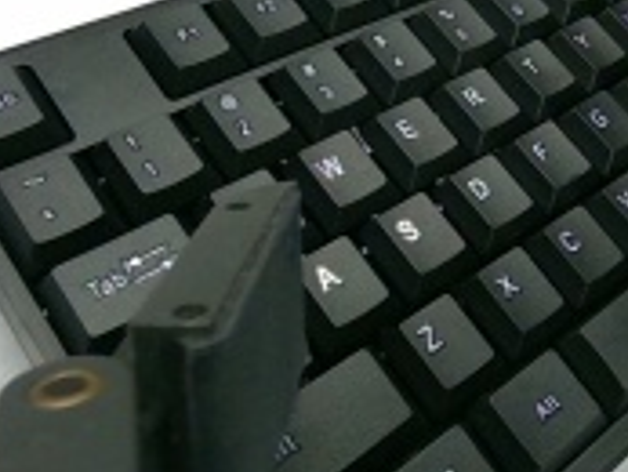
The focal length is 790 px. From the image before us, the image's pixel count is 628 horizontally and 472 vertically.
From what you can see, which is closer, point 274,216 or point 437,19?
point 274,216

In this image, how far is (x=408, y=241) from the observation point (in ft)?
0.48

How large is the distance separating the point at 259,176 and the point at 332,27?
0.04 meters

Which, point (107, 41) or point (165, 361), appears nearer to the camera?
point (165, 361)

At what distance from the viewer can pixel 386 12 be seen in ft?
0.58

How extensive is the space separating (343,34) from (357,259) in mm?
56

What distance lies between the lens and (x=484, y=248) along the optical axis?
0.498ft

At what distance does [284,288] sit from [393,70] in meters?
0.09

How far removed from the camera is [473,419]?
137 mm

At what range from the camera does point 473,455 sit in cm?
13.0

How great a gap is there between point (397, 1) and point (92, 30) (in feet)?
0.22

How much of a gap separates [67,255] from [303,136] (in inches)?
1.94

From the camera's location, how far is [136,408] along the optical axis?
0.225ft

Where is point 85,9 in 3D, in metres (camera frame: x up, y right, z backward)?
(0.053, -0.052, -0.189)

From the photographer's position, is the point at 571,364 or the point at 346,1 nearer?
the point at 571,364

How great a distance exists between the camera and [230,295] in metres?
0.08

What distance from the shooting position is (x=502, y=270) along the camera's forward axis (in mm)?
147

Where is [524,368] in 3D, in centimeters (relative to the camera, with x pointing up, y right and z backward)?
(-2.4, 3.8, -13.9)

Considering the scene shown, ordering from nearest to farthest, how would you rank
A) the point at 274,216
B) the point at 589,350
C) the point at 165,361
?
the point at 165,361
the point at 274,216
the point at 589,350

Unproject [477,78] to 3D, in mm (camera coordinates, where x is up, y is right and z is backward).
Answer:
(35, 36, -169)

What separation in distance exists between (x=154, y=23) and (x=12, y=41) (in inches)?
1.56

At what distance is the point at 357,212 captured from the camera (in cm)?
15.0

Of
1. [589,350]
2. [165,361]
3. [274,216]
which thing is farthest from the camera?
[589,350]
